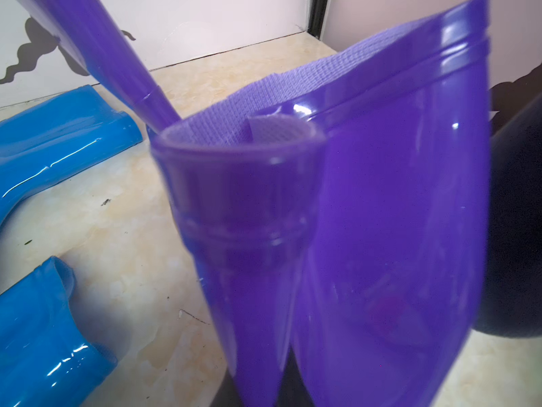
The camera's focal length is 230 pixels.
Question: Quick one: how much further out is the spot at (12, 160) than the spot at (63, 353)?
Answer: ~3.9 inches

Question: What's the range from the camera to the spot at (9, 388)?
Answer: ~6.0 inches

Question: Give me the depth of the spot at (28, 33).
Answer: ~14.9 inches

Question: Give me the direct distance from the spot at (87, 245) to the spot at (147, 338).
Answer: ~5.2 inches

